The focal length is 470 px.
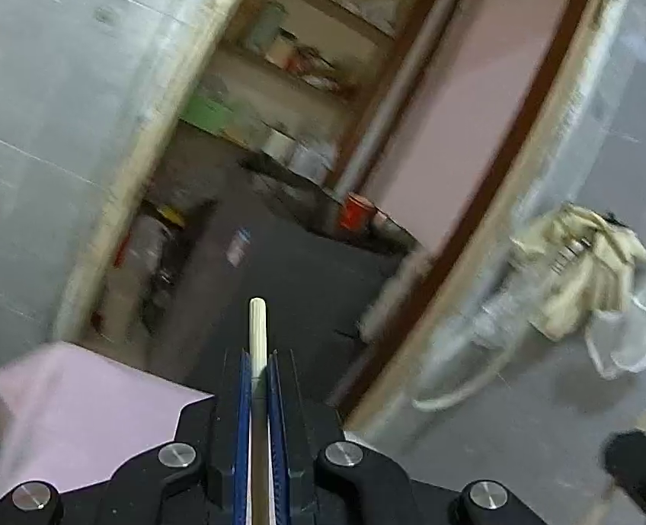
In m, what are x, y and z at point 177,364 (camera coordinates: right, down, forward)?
(-0.456, 0.329, 1.415)

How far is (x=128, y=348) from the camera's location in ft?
5.87

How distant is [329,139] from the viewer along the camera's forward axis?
6.976 ft

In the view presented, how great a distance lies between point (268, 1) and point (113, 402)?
186.0 centimetres

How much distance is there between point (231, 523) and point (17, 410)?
0.51 meters

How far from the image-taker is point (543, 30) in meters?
1.23

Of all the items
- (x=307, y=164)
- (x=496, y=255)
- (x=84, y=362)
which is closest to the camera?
(x=84, y=362)

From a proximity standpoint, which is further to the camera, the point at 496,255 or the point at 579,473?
the point at 496,255

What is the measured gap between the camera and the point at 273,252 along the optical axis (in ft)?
4.03

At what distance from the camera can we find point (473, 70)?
154.5 centimetres

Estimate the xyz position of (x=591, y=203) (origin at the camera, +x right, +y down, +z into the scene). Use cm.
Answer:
(59.6, -12.0, 90.5)

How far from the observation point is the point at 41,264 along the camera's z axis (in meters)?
0.72

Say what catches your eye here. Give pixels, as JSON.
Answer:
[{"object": "pale wooden chopstick", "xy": [260, 474]}]

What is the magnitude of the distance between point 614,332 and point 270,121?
1737 millimetres

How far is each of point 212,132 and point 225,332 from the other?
92.0 centimetres

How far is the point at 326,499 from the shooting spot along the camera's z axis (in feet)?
0.24

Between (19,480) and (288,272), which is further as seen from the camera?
(288,272)

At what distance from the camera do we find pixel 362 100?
2049mm
